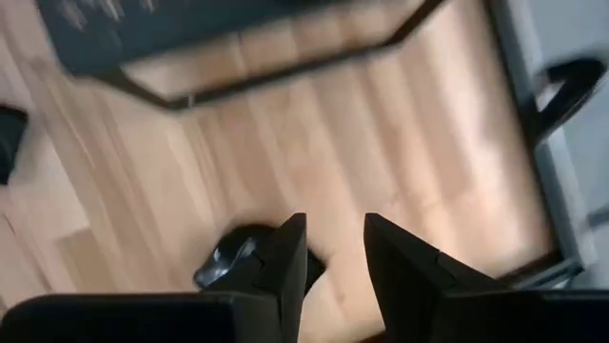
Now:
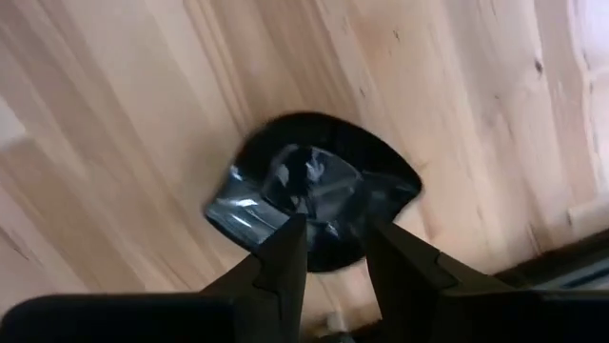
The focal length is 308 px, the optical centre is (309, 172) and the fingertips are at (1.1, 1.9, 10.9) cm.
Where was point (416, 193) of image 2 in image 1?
[324, 271]
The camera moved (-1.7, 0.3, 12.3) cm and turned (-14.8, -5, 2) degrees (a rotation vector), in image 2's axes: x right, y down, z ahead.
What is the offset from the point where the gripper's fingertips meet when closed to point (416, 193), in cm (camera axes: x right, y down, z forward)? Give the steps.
Match in image 1: (324, 271)
Lens distortion: small
With the camera's turn undone = (324, 271) rotated by (14.8, 5, -2) degrees = (352, 188)
Parallax in x = 352 - 416 = -64 px
Pixels from centre = 352 - 309 = 43 px
Depth = (focal length * move right - pixels from centre * move ahead) / parallax = (308 * (-1.7) - 43 * 12.3) / (-64) = (-523.6 - 528.9) / (-64) = -1052.5 / (-64) = 16.4 cm
Right of the camera = (x - centre x) * depth / focal length = (416 - 309) * 16.4 / 308 = 5.7 cm
Down from the camera = (y - centre y) * depth / focal length = (193 - 172) * 16.4 / 308 = 1.1 cm
From the fingertips = (right, down, depth) - fingertips = (5.7, 1.1, 16.4) - (1.1, 1.9, 10.9) = (4.6, -0.8, 5.5) cm
Between the fingers? no
